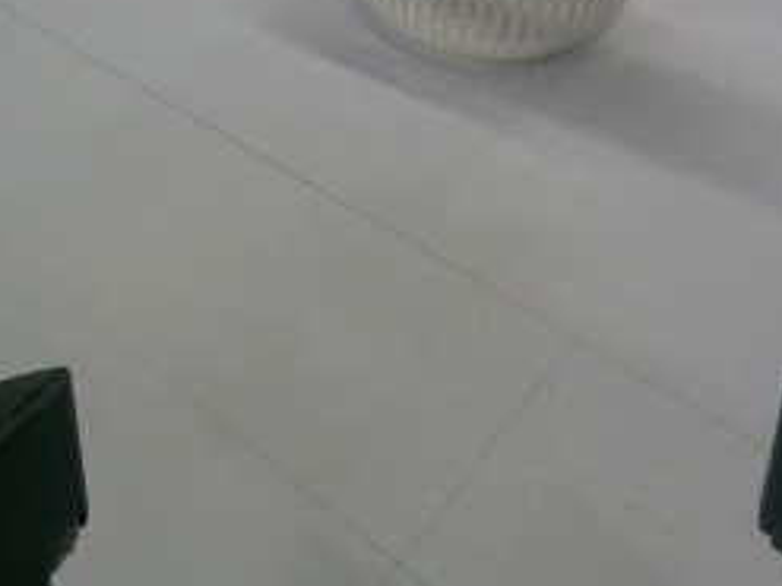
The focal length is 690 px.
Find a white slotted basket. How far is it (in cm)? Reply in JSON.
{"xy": [489, 17], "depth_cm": 26.7}
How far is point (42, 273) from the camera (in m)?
0.25
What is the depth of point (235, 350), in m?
0.23
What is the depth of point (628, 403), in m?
0.21
